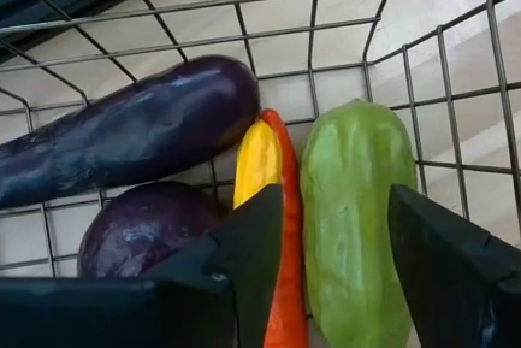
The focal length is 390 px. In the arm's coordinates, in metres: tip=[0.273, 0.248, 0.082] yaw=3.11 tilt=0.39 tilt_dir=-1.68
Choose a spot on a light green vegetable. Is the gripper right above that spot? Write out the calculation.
Light green vegetable: at (353, 186)
Going straight down, the gripper lands at: (323, 188)
Error right in the image ≈ 0.011 m
Error up in the image ≈ 0.000 m
Image right, in the arm's axes = (cos(yaw), sin(yaw)) = (cos(3.11), sin(3.11)) = (-1.000, 0.032)
Image up, in the arm's axes = (-sin(yaw), cos(yaw)) = (-0.032, -1.000)
Move = error right · image right + error up · image up = 0.011 · (-1.000, 0.032) + 0.000 · (-0.032, -1.000) = (-0.011, 0.000) m
Target = tip + move = (0.273, 0.248) + (-0.011, 0.000) = (0.262, 0.248) m
Distance to move = √((-0.011)² + 0.000²) = 0.011 m
Lined up (within 0.02 m)? 0.011 < 0.02, so yes
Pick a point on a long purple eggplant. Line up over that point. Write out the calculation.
Long purple eggplant: at (94, 137)
Going straight down, the gripper lands at: (323, 188)
Error right in the image ≈ -0.095 m
Error up in the image ≈ 0.020 m
Image right, in the arm's axes = (cos(yaw), sin(yaw)) = (cos(3.11), sin(3.11)) = (-1.000, 0.032)
Image up, in the arm's axes = (-sin(yaw), cos(yaw)) = (-0.032, -1.000)
Move = error right · image right + error up · image up = -0.095 · (-1.000, 0.032) + 0.020 · (-0.032, -1.000) = (0.094, -0.023) m
Target = tip + move = (0.273, 0.248) + (0.094, -0.023) = (0.367, 0.225) m
Distance to move = √(0.094² + (-0.023)²) = 0.097 m
Lined up before the move (within 0.02 m)? 0.097 ≥ 0.02, so no
